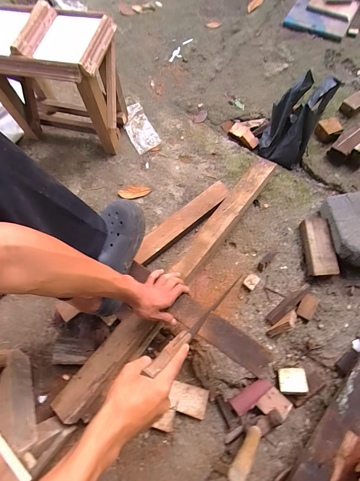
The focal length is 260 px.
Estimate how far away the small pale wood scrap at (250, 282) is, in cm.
67.6
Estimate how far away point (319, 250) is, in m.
0.669
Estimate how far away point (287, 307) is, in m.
0.641
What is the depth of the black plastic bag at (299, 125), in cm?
76.9
